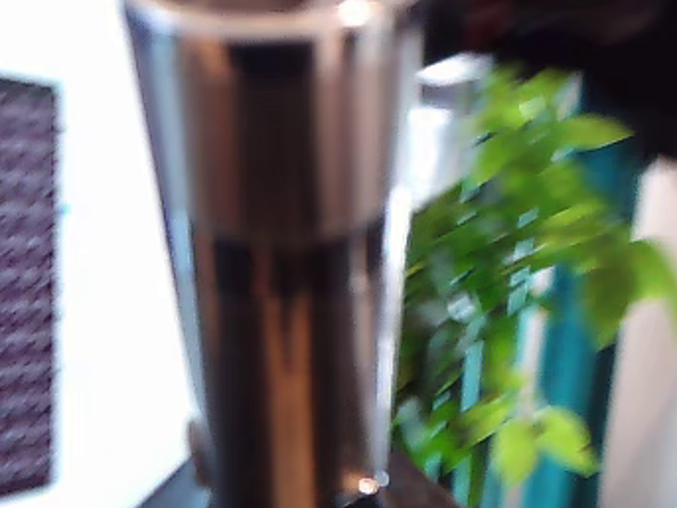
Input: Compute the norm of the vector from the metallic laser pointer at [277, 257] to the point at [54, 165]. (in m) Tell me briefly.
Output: Roughly 0.367 m in a straight line.
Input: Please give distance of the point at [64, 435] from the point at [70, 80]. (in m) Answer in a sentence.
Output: The distance is about 0.170 m.
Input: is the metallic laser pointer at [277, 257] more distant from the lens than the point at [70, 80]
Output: No.
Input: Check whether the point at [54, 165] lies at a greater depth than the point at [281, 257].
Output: Yes.
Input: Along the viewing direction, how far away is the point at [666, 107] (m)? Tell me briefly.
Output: 0.148 m from the camera.
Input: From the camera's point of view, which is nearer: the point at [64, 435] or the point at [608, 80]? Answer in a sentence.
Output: The point at [608, 80] is in front.
